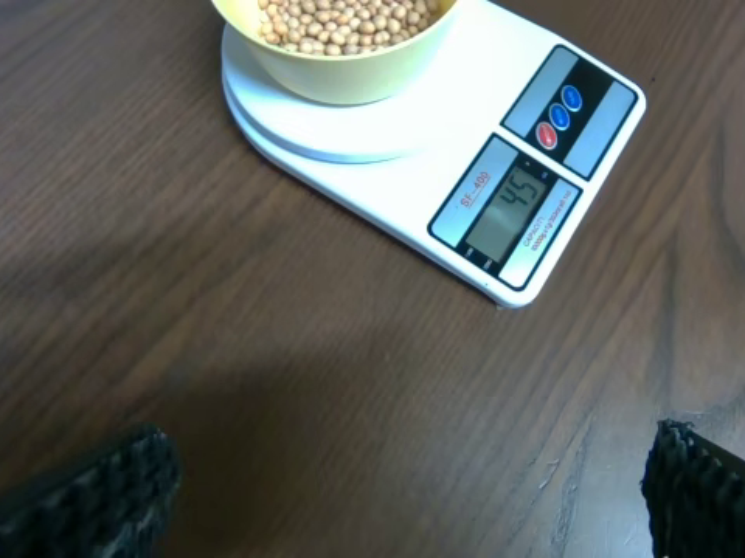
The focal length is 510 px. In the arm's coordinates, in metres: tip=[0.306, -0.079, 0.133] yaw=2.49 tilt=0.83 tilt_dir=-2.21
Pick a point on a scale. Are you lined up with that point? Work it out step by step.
Scale: at (469, 161)
Spot straight below the gripper: (414, 469)
Gap right in the picture ~ 0.027 m
Gap up in the picture ~ 0.145 m
Picture right, in the arm's axes = (cos(yaw), sin(yaw)) = (cos(2.49), sin(2.49)) = (-0.795, 0.606)
Picture up, in the arm's axes = (-sin(yaw), cos(yaw)) = (-0.606, -0.795)
Move = gap right * picture right + gap up * picture up = 0.027 * (-0.795, 0.606) + 0.145 * (-0.606, -0.795) = (-0.109, -0.099) m
New position = tip + move = (0.306, -0.079) + (-0.109, -0.099) = (0.197, -0.178) m
Distance to move = sqrt((-0.109)**2 + (-0.099)**2) = 0.147 m
Lined up (within 0.02 m)? 0.147 >= 0.02, so no
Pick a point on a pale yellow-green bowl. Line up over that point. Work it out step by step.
Pale yellow-green bowl: at (339, 79)
Spot straight below the gripper: (414, 469)
Gap right in the picture ~ -0.033 m
Gap up in the picture ~ 0.156 m
Picture right, in the arm's axes = (cos(yaw), sin(yaw)) = (cos(2.49), sin(2.49)) = (-0.795, 0.606)
Picture up, in the arm's axes = (-sin(yaw), cos(yaw)) = (-0.606, -0.795)
Move = gap right * picture right + gap up * picture up = -0.033 * (-0.795, 0.606) + 0.156 * (-0.606, -0.795) = (-0.068, -0.144) m
New position = tip + move = (0.306, -0.079) + (-0.068, -0.144) = (0.238, -0.223) m
Distance to move = sqrt((-0.068)**2 + (-0.144)**2) = 0.159 m
Lined up before moving (within 0.02 m)? 0.159 >= 0.02, so no
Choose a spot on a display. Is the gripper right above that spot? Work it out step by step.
Display: at (503, 219)
Spot straight below the gripper: (414, 469)
Gap right in the picture ~ 0.043 m
Gap up in the picture ~ 0.116 m
Picture right, in the arm's axes = (cos(yaw), sin(yaw)) = (cos(2.49), sin(2.49)) = (-0.795, 0.606)
Picture up, in the arm's axes = (-sin(yaw), cos(yaw)) = (-0.606, -0.795)
Move = gap right * picture right + gap up * picture up = 0.043 * (-0.795, 0.606) + 0.116 * (-0.606, -0.795) = (-0.104, -0.066) m
New position = tip + move = (0.306, -0.079) + (-0.104, -0.066) = (0.202, -0.145) m
Distance to move = sqrt((-0.104)**2 + (-0.066)**2) = 0.123 m
Lined up (within 0.02 m)? 0.123 >= 0.02, so no
